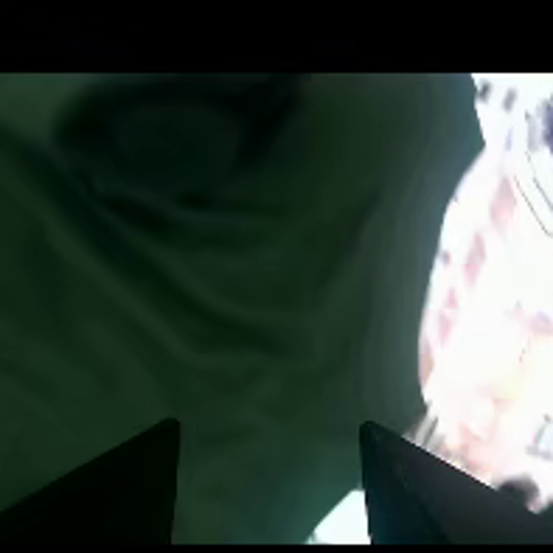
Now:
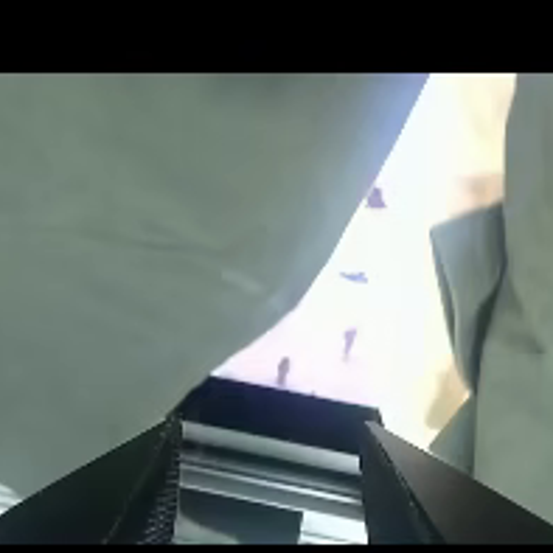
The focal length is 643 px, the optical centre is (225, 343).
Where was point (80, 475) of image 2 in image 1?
on the gripper
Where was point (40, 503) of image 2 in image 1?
on the gripper
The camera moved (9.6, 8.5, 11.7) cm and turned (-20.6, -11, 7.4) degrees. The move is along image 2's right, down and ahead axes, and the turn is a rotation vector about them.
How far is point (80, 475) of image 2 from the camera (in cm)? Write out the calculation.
In image 1: it moves with the camera, so can't triangulate
Depth by eye: about 12.7 cm
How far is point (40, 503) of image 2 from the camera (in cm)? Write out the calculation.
In image 1: it moves with the camera, so can't triangulate
Depth by eye: about 11.2 cm
